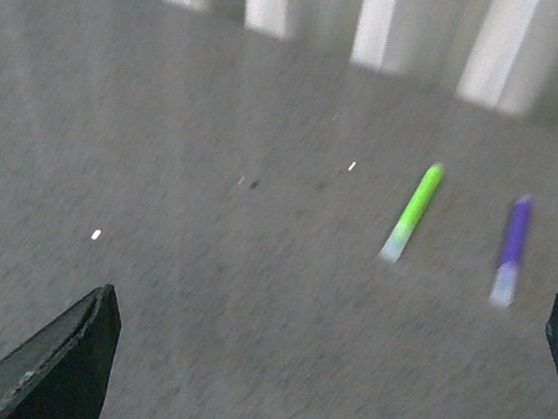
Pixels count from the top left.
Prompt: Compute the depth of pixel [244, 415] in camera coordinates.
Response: ~0.350 meters.

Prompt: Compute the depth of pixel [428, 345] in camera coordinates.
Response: ~0.402 meters.

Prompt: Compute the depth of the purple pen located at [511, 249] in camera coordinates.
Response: ~0.476 meters.

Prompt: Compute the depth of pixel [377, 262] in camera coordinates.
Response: ~0.456 meters.

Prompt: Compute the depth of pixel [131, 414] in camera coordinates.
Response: ~0.343 meters.

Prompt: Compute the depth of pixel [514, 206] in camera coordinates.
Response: ~0.526 meters.

